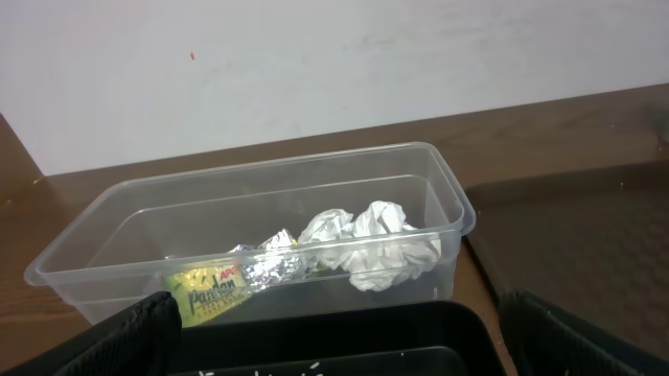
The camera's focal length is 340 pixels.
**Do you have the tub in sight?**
yes

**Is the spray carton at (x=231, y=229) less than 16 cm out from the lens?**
I can't find the spray carton in this picture.

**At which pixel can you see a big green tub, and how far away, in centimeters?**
I can't answer that: there isn't a big green tub in the photo.

